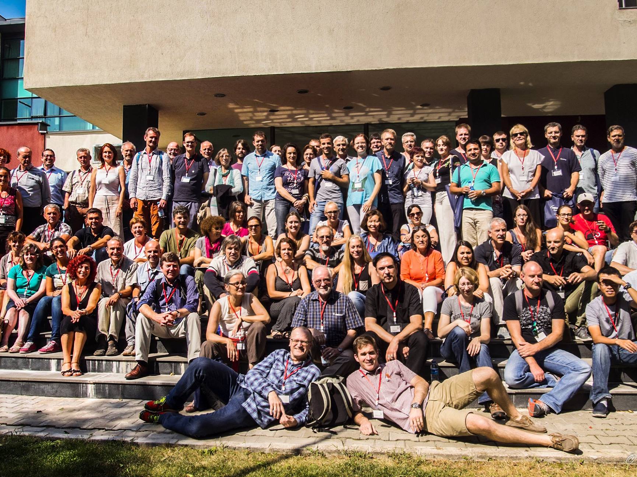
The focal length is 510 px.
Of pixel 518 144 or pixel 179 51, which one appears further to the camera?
pixel 179 51

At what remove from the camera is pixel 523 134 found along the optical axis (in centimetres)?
742

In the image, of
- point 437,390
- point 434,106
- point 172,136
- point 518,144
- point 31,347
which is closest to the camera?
point 437,390

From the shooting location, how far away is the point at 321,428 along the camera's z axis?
14.6 feet

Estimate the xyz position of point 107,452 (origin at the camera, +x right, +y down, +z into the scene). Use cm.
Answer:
(-166, 169, 402)

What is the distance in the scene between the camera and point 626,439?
13.3ft

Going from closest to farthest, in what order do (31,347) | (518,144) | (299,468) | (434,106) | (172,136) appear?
(299,468), (31,347), (518,144), (434,106), (172,136)

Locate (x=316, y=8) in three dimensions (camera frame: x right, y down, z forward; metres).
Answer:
(-0.03, -3.98, 8.75)

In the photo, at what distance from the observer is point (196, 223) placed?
7.98 meters

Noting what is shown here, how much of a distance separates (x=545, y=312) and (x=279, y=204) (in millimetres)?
4297

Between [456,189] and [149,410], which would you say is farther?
[456,189]

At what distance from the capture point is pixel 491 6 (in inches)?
331

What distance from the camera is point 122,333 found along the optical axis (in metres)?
6.31

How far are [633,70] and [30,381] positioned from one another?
10152 millimetres

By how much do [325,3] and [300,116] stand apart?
10.1ft

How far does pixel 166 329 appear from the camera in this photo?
584 cm

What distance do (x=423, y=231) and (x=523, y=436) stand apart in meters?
2.78

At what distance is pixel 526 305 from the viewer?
524 cm

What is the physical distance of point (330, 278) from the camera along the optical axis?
547 centimetres

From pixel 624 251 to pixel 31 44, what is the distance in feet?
33.6

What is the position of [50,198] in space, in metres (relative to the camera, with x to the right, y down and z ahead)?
(-4.38, -0.66, 8.38)

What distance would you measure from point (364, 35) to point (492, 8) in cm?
217

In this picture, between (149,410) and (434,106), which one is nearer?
(149,410)
